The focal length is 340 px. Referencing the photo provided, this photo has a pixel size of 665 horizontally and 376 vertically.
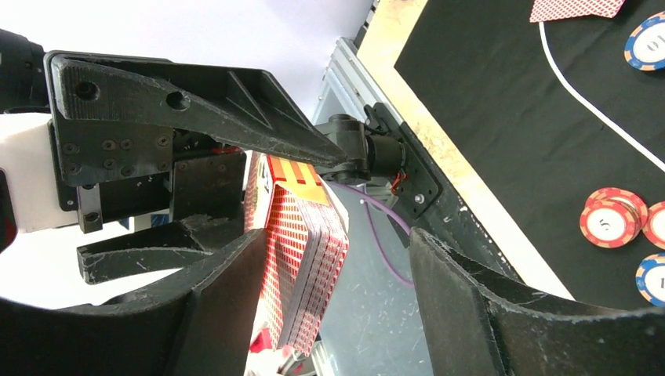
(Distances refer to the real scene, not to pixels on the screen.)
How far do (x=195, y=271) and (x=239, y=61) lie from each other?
622 mm

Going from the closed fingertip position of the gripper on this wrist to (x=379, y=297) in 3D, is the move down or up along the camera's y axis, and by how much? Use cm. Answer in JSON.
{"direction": "down", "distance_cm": 15.2}

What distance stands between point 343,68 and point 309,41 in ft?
0.269

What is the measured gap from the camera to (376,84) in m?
0.581

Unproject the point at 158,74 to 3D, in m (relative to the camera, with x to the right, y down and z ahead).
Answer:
(-0.083, -0.054, 0.156)

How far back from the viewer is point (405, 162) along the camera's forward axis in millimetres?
506

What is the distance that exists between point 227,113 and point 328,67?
598 millimetres

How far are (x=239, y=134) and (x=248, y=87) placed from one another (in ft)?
0.150

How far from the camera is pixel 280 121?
17.7 centimetres

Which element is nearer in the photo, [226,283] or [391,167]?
[226,283]

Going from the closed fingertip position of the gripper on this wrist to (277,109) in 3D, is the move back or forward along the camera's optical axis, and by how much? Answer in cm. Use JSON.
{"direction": "forward", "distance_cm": 4.1}

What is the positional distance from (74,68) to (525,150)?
0.380 metres

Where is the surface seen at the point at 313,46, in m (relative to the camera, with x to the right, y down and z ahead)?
(-0.050, -0.288, 0.668)

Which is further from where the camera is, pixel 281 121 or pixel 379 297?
pixel 379 297

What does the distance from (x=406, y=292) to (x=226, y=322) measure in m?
0.459

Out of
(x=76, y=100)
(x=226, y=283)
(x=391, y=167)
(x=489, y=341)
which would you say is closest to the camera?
(x=489, y=341)

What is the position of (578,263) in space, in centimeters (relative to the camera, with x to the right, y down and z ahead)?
(22.8, 6.7, 32.0)

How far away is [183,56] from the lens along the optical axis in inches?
23.18

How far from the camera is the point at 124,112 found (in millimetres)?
143

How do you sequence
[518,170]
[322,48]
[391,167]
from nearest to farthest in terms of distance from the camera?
[518,170] → [391,167] → [322,48]

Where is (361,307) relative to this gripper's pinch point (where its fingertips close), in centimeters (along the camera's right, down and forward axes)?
(4.3, 18.6, 47.9)

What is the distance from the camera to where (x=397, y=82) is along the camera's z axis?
534mm

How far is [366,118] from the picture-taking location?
0.598 metres

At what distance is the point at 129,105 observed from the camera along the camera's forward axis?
0.467 ft

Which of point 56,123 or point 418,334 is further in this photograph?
point 418,334

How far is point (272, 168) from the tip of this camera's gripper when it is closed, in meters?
0.046

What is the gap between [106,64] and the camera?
0.138m
